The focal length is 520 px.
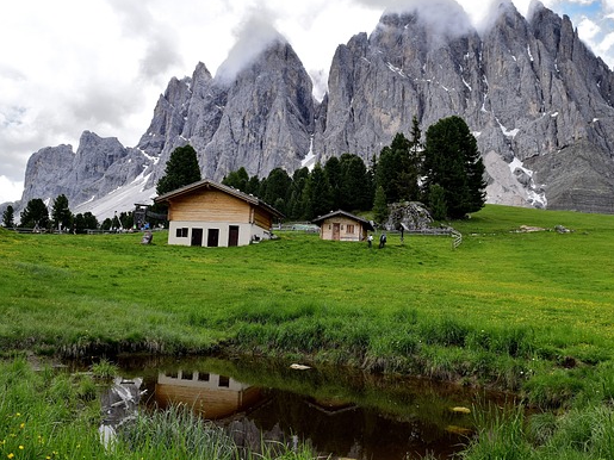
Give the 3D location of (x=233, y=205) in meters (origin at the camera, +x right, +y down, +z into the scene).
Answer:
(-7.34, -2.43, 52.06)

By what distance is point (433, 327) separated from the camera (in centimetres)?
1718

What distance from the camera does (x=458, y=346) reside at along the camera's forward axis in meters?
16.4

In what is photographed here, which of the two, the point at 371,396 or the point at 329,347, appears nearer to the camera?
the point at 371,396

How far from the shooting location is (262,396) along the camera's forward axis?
13.5 metres

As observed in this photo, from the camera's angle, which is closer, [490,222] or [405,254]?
[405,254]

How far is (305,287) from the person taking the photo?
87.7 feet

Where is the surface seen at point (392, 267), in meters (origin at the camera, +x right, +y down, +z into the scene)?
(6.53, 2.85, 39.21)

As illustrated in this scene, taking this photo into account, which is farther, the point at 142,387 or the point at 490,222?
the point at 490,222

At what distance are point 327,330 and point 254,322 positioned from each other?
125 inches

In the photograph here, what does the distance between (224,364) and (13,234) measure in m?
35.6

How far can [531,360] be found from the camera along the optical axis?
14.5 m

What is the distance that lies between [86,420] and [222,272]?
24.4 metres

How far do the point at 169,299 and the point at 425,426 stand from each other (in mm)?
14815

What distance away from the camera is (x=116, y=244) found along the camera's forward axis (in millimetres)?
46375

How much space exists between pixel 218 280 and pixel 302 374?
555 inches

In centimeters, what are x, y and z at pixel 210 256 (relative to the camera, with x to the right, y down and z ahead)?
(-770, 215, 4185)

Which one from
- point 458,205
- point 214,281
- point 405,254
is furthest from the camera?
point 458,205

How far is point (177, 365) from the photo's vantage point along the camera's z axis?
16.1 metres

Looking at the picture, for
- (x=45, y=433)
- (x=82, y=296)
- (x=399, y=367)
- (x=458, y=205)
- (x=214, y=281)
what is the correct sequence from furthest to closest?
1. (x=458, y=205)
2. (x=214, y=281)
3. (x=82, y=296)
4. (x=399, y=367)
5. (x=45, y=433)

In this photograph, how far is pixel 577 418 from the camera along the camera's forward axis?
9211 millimetres

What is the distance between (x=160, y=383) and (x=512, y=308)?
14492 millimetres

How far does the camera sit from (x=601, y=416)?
8200 mm
